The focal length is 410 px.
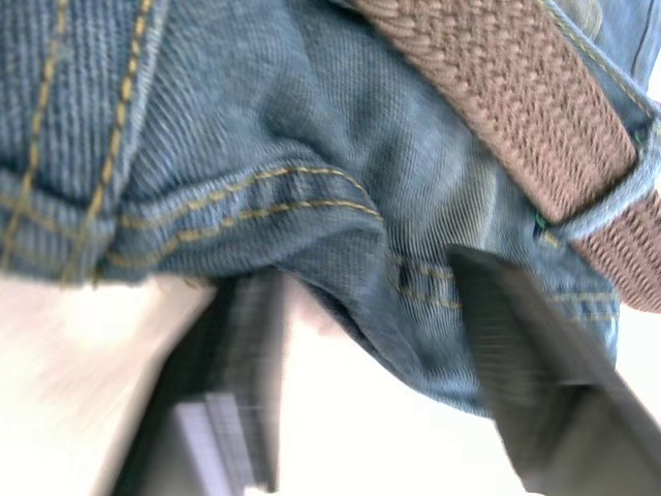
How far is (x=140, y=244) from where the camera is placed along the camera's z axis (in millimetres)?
65

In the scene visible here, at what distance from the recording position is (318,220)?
0.080 meters

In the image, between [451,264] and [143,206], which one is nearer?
[143,206]

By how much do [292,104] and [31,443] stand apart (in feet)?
0.276

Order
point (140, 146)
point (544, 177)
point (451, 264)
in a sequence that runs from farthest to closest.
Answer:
point (544, 177)
point (451, 264)
point (140, 146)

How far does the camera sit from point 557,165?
123mm

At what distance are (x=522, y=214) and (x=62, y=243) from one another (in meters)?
0.131

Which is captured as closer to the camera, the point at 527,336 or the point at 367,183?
the point at 527,336

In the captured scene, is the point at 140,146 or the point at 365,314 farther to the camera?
the point at 365,314

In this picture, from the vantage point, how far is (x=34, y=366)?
7.7 cm

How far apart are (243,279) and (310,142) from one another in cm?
3.2

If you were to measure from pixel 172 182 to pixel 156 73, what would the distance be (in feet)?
0.054

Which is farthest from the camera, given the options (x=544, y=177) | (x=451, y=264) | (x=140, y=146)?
(x=544, y=177)

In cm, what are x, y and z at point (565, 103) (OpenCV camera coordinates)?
(6.9, -4.0, 11.5)

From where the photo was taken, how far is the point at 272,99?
79mm

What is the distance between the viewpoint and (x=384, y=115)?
0.100 m

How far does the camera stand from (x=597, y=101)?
0.119m

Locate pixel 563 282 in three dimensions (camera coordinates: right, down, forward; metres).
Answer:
(0.086, 0.014, 0.146)

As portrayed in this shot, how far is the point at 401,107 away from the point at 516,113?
0.036 meters

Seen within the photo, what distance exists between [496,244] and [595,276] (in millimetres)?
49

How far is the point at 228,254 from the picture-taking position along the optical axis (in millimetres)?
75

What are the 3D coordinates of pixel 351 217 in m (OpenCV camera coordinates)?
(0.005, -0.005, 0.084)

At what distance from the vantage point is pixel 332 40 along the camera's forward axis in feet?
0.301
